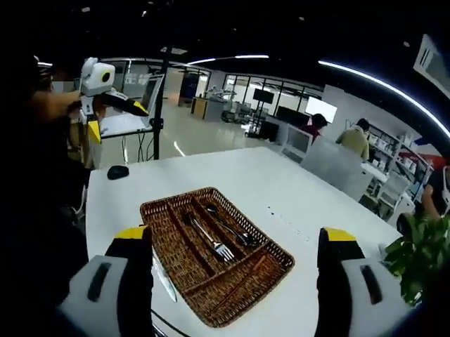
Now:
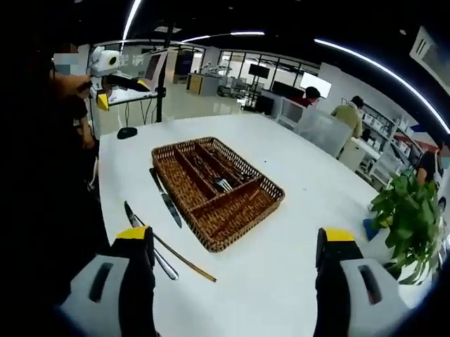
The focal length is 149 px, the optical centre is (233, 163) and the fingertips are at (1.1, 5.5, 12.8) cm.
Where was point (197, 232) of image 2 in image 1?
[195, 309]
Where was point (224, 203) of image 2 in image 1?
[224, 276]
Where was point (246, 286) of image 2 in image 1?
out of view
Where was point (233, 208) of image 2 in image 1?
[234, 281]
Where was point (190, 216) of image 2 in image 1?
[184, 297]
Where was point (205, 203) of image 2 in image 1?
[202, 282]
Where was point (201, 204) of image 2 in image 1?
[198, 282]
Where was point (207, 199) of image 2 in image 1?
[205, 272]
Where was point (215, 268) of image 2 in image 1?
out of view
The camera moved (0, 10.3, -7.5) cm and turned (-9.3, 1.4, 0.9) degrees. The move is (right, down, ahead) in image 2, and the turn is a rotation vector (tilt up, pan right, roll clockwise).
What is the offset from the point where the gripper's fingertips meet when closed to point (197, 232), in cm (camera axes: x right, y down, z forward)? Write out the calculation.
Match in image 1: (195, 309)
Lens distortion: too large to triangulate
Depth ~ 27.8 cm
Right of the camera ~ -7.5 cm
Down from the camera ~ 14.2 cm
From the fingertips = (right, down, depth) - fingertips = (-7.5, 14.2, 27.8) - (1.1, 5.5, 12.8) = (-8.6, 8.7, 15.0) cm
Would closing now pinch that exact spot? no
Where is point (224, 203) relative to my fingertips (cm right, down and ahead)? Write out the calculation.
Match in image 1: (224, 276)
Lens distortion: too large to triangulate
Depth ~ 36.8 cm
Right of the camera ~ -2.4 cm
Down from the camera ~ 10.3 cm
From the fingertips = (right, down, depth) - fingertips = (-2.4, 10.3, 36.8) - (1.1, 5.5, 12.8) = (-3.5, 4.8, 24.0) cm
Would closing now pinch that exact spot? no
